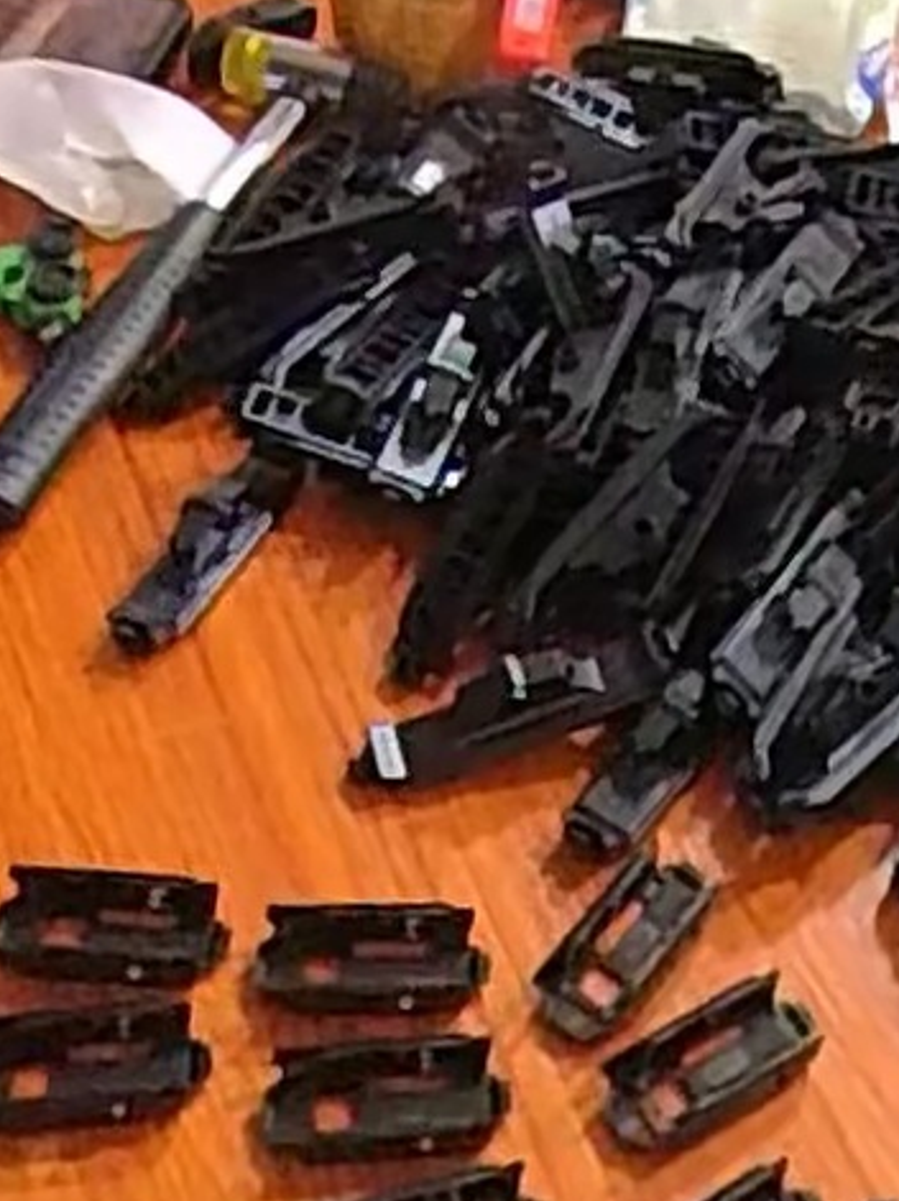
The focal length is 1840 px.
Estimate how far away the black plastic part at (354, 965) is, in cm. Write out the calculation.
Edge pixels: (255, 958), (485, 959)
Actual size ≈ 5.1 cm
Size in pixels = √((485 - 255)² + (959 - 958)²) = 230 px
Depth = focal length · actual size / size in pixels = 1840 · 5.1 / 230 = 40.8 cm
